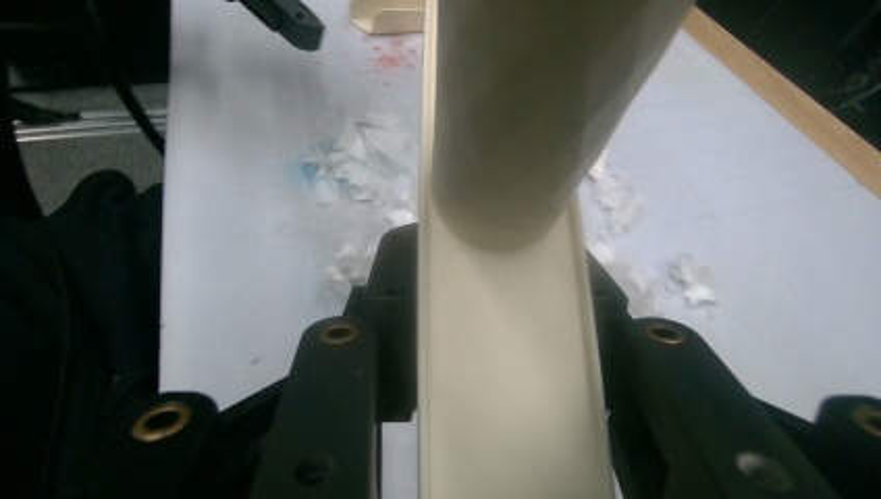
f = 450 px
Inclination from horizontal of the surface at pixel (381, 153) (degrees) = 1
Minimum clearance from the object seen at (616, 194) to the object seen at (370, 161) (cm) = 12
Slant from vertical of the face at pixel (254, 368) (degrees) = 90
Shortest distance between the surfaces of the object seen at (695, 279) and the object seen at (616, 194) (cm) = 4
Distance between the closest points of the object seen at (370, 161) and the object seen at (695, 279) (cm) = 17
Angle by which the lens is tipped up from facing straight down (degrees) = 37
